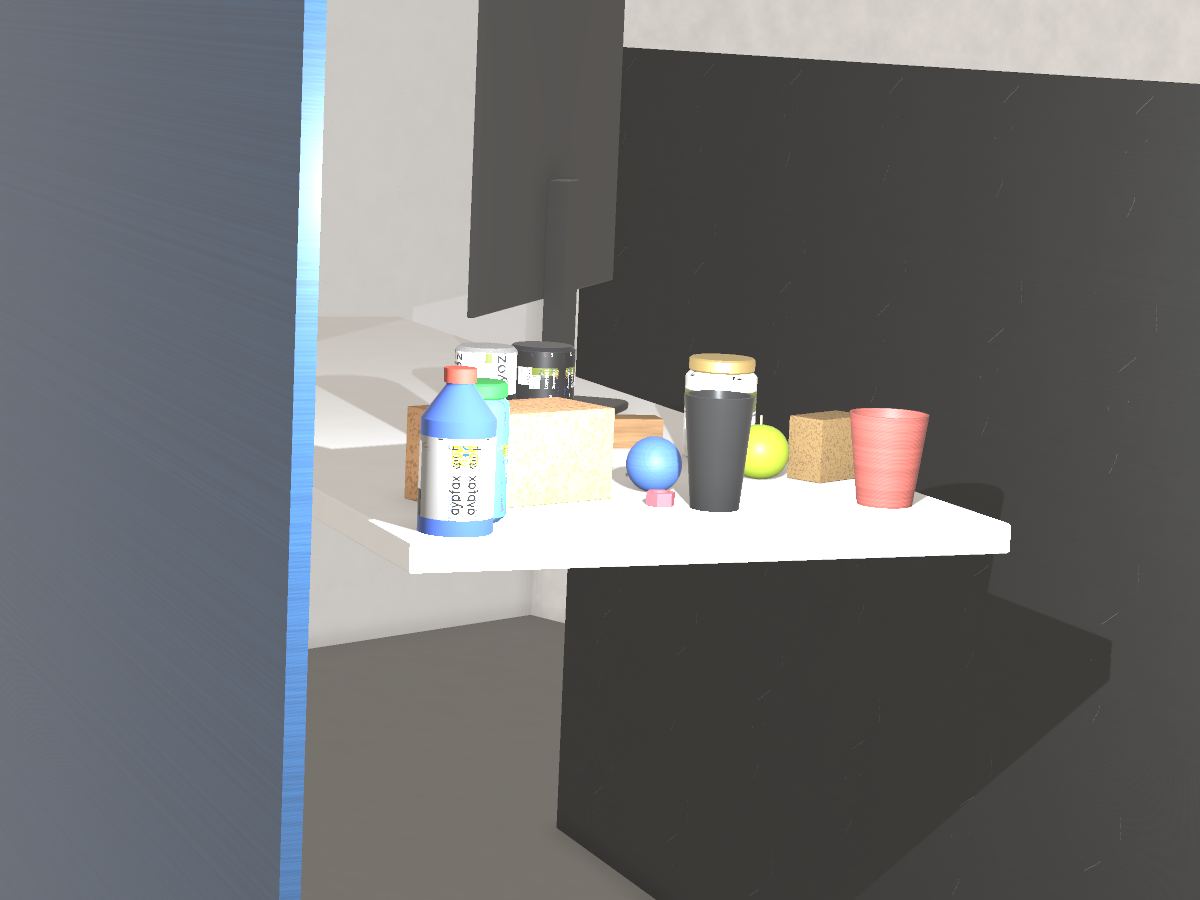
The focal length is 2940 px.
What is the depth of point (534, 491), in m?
2.854
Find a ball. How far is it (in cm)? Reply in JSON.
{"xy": [654, 464], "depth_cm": 293.8}
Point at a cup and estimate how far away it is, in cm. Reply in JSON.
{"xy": [717, 447], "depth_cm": 285.1}
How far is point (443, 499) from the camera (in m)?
2.662
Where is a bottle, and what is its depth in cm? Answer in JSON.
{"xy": [457, 460], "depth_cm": 265.5}
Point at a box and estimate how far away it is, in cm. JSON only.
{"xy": [820, 447], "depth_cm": 307.0}
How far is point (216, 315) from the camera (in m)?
2.793
